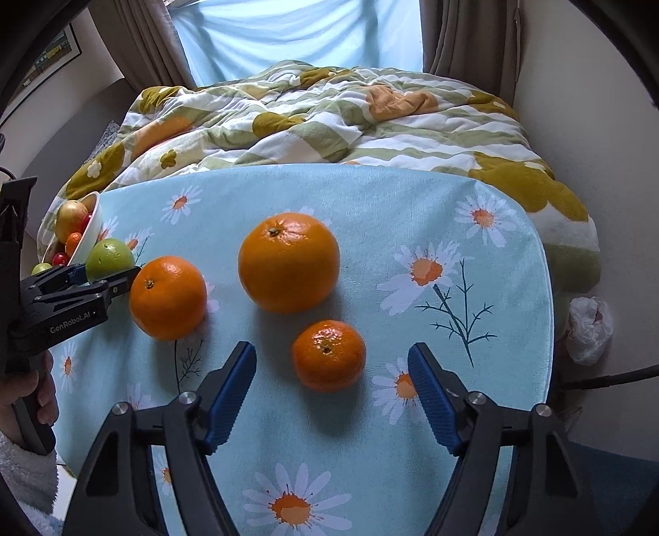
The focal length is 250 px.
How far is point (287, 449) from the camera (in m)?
0.12
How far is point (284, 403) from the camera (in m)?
0.13
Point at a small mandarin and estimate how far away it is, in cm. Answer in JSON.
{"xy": [329, 356], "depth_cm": 11.1}
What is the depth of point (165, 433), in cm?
5.2
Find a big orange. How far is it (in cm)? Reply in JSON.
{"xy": [288, 262], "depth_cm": 12.0}
